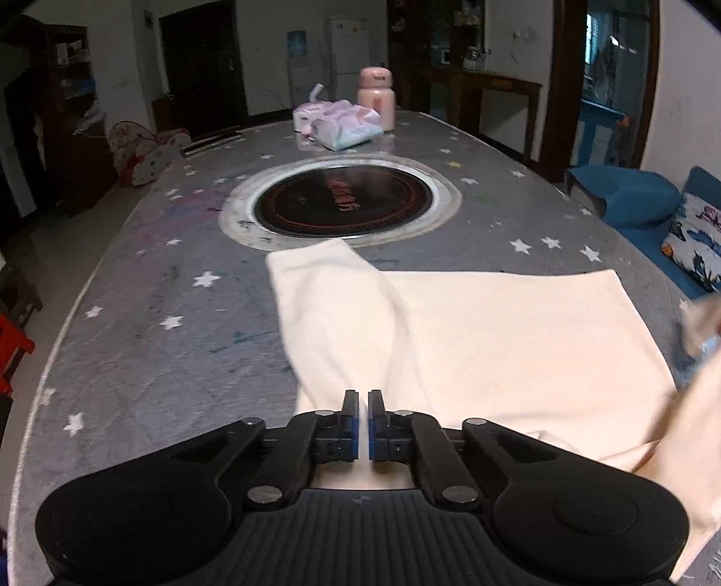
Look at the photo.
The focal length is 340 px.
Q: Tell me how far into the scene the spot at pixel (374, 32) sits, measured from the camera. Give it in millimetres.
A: Close to 3238 mm.
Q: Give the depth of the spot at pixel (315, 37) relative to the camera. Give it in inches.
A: About 126.1 in.
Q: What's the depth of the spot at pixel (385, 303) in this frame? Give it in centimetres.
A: Depth: 23.3 cm.
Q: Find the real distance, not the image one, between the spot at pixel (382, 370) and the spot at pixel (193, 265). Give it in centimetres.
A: It's about 24.2 cm.
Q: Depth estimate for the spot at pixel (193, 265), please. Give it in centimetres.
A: It's about 31.8 cm away.
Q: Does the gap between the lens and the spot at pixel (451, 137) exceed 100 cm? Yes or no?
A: no
